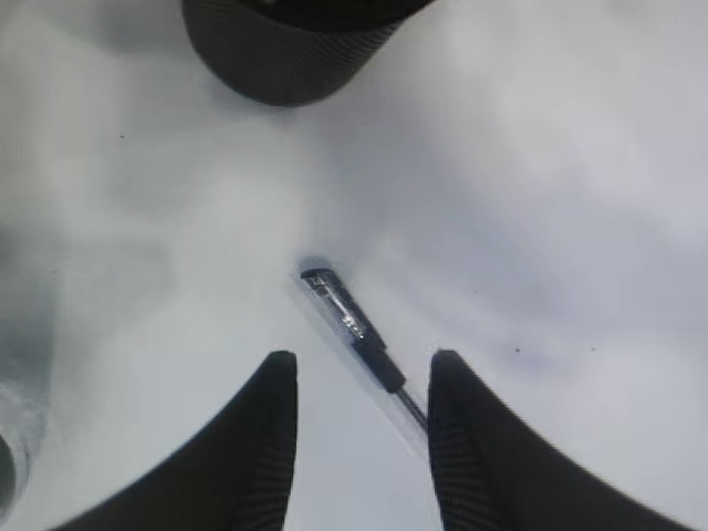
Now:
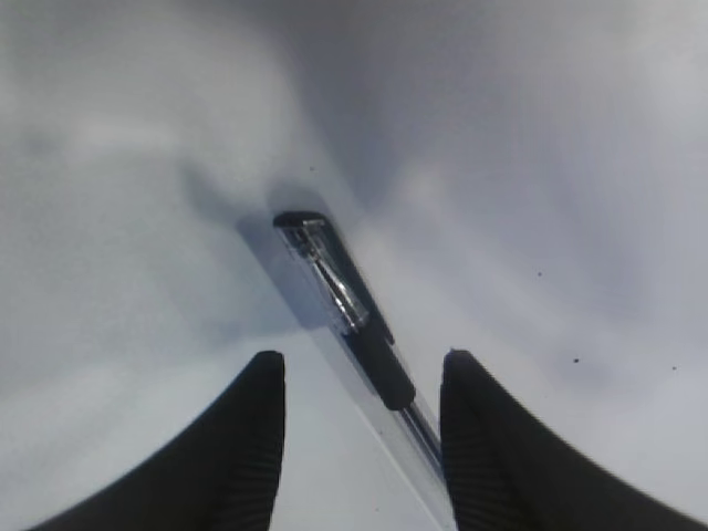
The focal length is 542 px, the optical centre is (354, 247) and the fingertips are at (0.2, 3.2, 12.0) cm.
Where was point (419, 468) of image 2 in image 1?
[412, 432]
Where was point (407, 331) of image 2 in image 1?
[394, 340]
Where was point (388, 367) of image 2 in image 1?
[383, 361]
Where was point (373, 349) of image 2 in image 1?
[372, 352]
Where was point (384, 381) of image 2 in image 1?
[382, 371]
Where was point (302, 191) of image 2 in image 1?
[318, 257]
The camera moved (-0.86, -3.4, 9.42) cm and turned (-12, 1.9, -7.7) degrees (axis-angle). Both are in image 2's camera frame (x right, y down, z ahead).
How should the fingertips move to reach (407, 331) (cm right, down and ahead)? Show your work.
Match in image 1: (394, 340)
Lens distortion: small
Corrected for the turn = (394, 340) rotated by (12, -1.9, 7.7) degrees = (370, 229)
Shift in y = 229 - 331 = -102 px
Pixels from centre = 229 - 247 = -18 px
Depth = (focal length × move down - pixels from centre × move ahead) / shift = (542 × (-3.4) - (-18) × 9.42) / (-102) = (-1842.8 - (-169.56)) / (-102) = -1673.24 / (-102) = 16.4 cm
Right of the camera = (x - centre x) × depth / focal length = (407 - 354) × 16.4 / 542 = 1.6 cm
Down from the camera = (y - centre y) × depth / focal length = (331 - 247) × 16.4 / 542 = 2.5 cm
Offset = (right, down, depth) - fingertips = (1.6, 2.5, 16.4) - (0.2, 3.2, 12.0) = (1.4, -0.7, 4.4) cm
Between the fingers? no
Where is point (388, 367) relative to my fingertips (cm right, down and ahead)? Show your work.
Match in image 1: (383, 361)
Lens distortion: small
Corrected for the turn = (383, 361) rotated by (12, -1.9, 7.7) degrees = (357, 248)
Shift in y = 248 - 367 = -119 px
Pixels from centre = 248 - 247 = 1 px
Depth = (focal length × move down - pixels from centre × move ahead) / shift = (542 × (-3.4) - 1 × 9.42) / (-119) = (-1842.8 - 9.42) / (-119) = -1852.22 / (-119) = 15.6 cm
Right of the camera = (x - centre x) × depth / focal length = (388 - 354) × 15.6 / 542 = 1.0 cm
Down from the camera = (y - centre y) × depth / focal length = (367 - 247) × 15.6 / 542 = 3.5 cm
Offset = (right, down, depth) - fingertips = (1.0, 3.5, 15.6) - (0.2, 3.2, 12.0) = (0.8, 0.3, 3.6) cm
Between the fingers? no
